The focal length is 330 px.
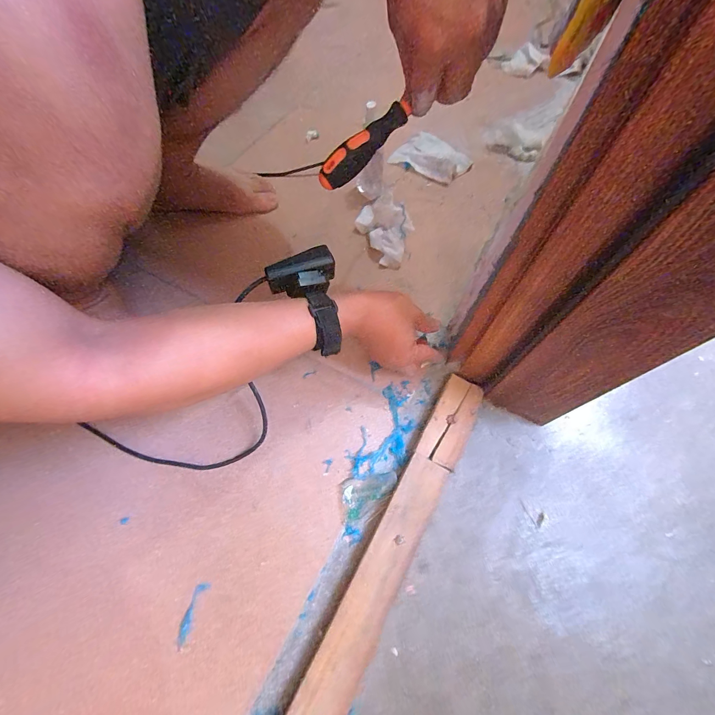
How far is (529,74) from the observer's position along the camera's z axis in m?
0.79

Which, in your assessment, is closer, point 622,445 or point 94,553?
point 94,553

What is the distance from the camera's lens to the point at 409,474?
36.2 cm

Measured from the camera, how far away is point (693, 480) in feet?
1.23

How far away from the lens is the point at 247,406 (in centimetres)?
40.6

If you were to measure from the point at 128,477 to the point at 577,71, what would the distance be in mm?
1207

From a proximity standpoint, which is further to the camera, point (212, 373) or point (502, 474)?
point (502, 474)

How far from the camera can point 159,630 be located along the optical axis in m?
0.31

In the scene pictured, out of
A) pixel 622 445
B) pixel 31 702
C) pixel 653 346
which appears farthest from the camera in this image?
pixel 622 445

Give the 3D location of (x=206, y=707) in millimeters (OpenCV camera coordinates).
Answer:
(-130, 302, 285)

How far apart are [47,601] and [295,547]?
24.6cm

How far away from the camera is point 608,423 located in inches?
15.86

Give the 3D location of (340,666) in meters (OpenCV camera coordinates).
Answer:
(-0.015, 0.276, 0.295)

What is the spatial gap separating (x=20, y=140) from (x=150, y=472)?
0.34 m

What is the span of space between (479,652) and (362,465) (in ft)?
0.65

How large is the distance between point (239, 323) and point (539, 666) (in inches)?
16.14

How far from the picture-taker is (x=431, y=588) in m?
0.33

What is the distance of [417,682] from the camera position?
29.9 centimetres

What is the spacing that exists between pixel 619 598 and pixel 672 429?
21.4 cm

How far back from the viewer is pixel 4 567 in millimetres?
340

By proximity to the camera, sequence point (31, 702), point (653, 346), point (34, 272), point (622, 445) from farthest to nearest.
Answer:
point (622, 445), point (31, 702), point (653, 346), point (34, 272)

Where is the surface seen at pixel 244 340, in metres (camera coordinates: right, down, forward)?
(-0.094, -0.014, 0.275)
